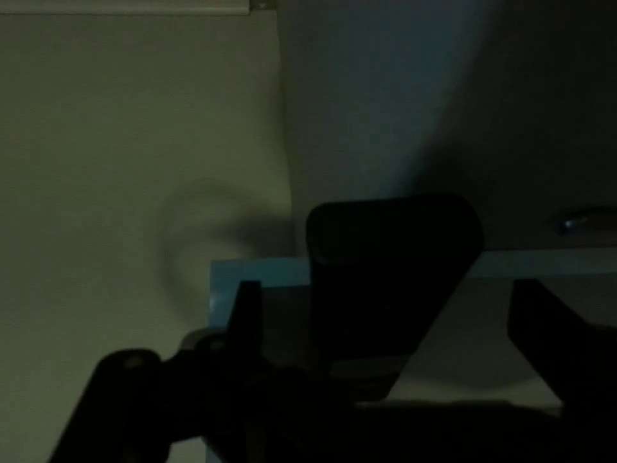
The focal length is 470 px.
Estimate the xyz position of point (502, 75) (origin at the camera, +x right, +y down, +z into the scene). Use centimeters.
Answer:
(5.0, -4.0, 12.2)

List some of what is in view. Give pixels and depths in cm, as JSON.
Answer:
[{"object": "dark remote", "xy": [393, 237], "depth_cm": 14.2}]

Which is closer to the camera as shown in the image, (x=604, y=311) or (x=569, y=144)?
(x=569, y=144)

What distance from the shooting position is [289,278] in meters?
0.190

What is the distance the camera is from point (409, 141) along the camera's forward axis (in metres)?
0.144

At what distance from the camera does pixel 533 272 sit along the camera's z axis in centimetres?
20.4

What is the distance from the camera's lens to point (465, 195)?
0.168m

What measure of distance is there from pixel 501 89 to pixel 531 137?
0.025 metres

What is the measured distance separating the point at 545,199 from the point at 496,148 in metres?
0.041

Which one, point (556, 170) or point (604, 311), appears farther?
point (604, 311)

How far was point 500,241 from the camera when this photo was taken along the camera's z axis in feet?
0.653

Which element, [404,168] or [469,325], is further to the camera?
[469,325]

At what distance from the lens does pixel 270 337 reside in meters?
0.230

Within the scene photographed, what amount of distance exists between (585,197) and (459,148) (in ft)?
0.207

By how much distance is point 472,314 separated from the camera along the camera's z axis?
9.05 inches

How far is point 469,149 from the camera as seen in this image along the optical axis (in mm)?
146

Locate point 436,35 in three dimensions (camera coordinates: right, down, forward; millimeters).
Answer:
(30, -46, 113)
